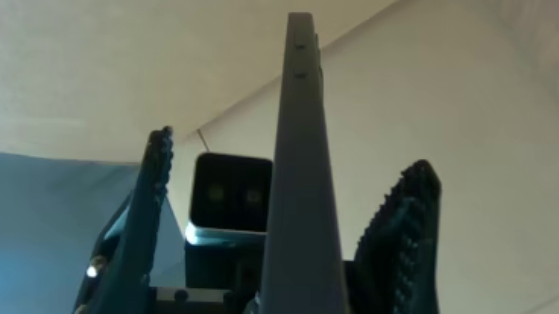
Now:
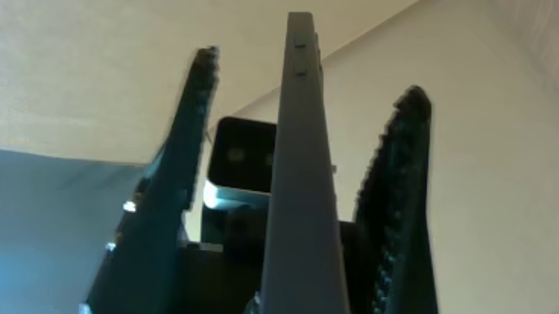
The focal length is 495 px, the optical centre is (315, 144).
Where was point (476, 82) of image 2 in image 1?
[466, 74]
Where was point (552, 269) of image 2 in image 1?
[545, 258]
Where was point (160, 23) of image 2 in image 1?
[147, 21]
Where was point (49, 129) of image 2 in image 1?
[38, 130]
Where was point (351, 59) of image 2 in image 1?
[344, 52]
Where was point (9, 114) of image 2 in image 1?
out of view
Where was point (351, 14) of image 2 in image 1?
[340, 8]
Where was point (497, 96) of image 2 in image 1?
[488, 87]
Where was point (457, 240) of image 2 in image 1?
[451, 232]
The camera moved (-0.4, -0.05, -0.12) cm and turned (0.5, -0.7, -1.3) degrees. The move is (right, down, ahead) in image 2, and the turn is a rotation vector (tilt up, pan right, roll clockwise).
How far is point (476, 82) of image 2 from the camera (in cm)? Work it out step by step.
Same point in image 1: (466, 74)
Lens distortion: small
With the camera's turn undone = (466, 74) rotated by (-0.5, 0.7, 1.3) degrees = (474, 82)
Disparity in x = 474 - 476 = -2 px, too small to triangulate
Depth by eye ≈ 93.2 cm
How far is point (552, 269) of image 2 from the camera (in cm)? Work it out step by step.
Same point in image 1: (545, 258)
Lens distortion: small
With the camera's turn undone = (545, 258) rotated by (-0.5, 0.7, 1.3) degrees = (550, 269)
Disparity in x = 550 - 552 = -2 px, too small to triangulate
Depth by eye ≈ 86.6 cm
